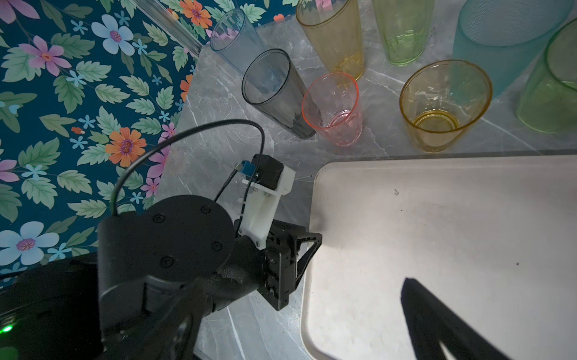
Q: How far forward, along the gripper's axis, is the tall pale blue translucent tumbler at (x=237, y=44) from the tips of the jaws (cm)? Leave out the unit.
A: 34.6
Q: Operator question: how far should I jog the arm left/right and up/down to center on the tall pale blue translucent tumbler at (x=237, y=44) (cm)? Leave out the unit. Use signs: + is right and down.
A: (-10.5, -11.7)
